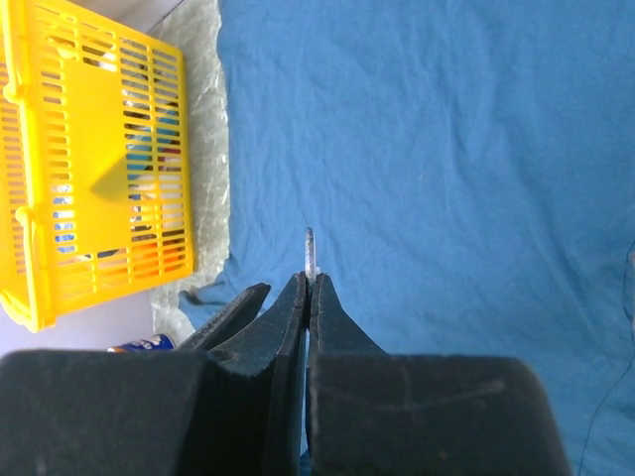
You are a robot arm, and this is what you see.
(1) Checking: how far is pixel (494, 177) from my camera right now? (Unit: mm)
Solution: 327 millimetres
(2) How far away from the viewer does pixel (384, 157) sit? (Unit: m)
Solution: 0.399 metres
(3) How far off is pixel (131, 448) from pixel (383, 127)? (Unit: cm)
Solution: 39.5 centimetres
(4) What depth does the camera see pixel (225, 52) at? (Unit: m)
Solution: 0.565 metres
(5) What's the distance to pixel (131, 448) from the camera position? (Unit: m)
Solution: 0.029 metres
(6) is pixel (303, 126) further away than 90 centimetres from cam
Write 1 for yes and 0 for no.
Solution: 0
